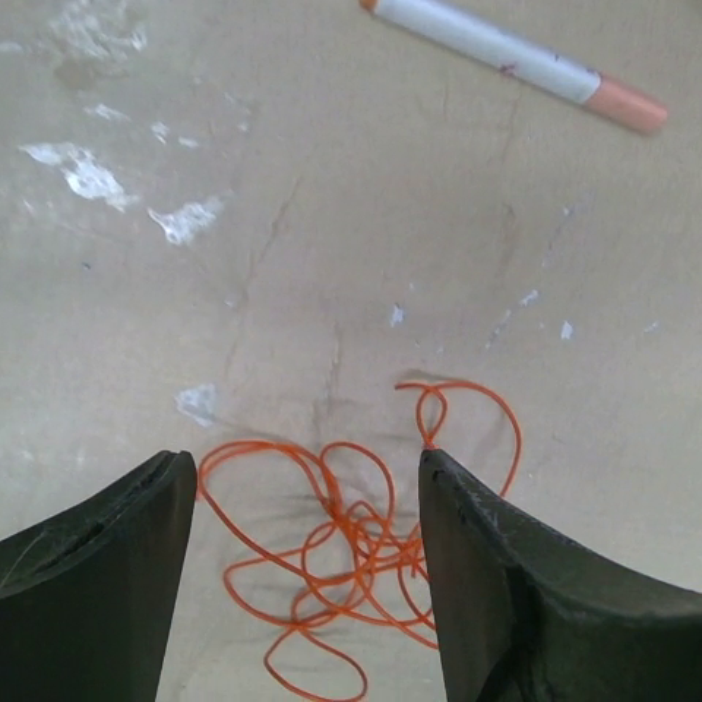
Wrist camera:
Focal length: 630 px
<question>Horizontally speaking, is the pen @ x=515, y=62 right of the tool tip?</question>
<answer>Yes</answer>
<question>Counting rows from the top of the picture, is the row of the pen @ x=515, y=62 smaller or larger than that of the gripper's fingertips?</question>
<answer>Smaller</answer>
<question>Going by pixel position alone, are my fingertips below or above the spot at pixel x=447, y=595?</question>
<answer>Above</answer>
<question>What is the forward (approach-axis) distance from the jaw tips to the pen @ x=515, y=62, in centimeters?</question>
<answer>15.0 cm</answer>
